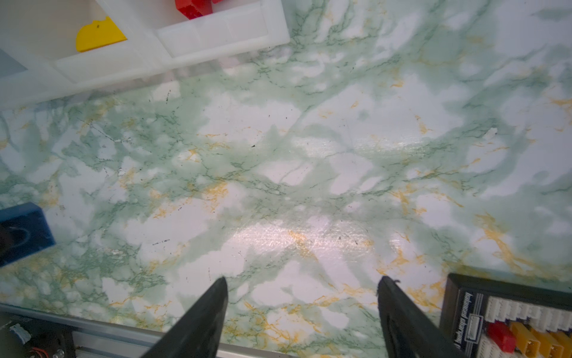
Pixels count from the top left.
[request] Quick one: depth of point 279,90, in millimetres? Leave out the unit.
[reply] 194
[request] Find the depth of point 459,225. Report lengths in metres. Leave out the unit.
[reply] 0.176
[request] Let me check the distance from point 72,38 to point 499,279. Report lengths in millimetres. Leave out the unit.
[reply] 462
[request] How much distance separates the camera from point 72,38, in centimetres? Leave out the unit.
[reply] 20.5
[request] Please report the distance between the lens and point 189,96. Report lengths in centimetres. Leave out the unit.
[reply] 21.4
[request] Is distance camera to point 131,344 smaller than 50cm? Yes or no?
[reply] yes
